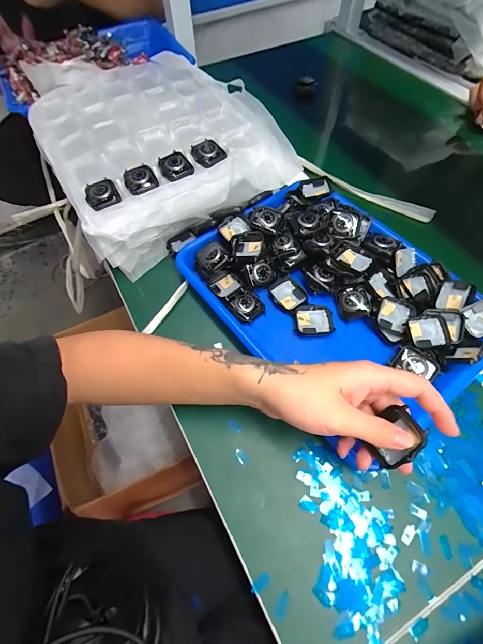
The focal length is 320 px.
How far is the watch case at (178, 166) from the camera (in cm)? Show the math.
Opposite edges: (161, 174), (188, 160)
Actual size ≈ 4.1 cm
Size in pixels = √((188 − 161)² + (174 − 160)²) = 30 px
Distance = focal length × actual size ÷ size in pixels = 320 × 4.1 ÷ 30 = 43.7 cm
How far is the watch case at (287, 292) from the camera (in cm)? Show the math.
Opposite edges: (276, 281), (297, 308)
Actual size ≈ 4.3 cm
Size in pixels = √((297 − 276)² + (308 − 281)²) = 34 px
Distance = focal length × actual size ÷ size in pixels = 320 × 4.3 ÷ 34 = 40.5 cm
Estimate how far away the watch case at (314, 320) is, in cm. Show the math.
Opposite edges: (294, 320), (332, 320)
Actual size ≈ 4.4 cm
Size in pixels = 332 − 294 = 38 px
Distance = focal length × actual size ÷ size in pixels = 320 × 4.4 ÷ 38 = 37.1 cm
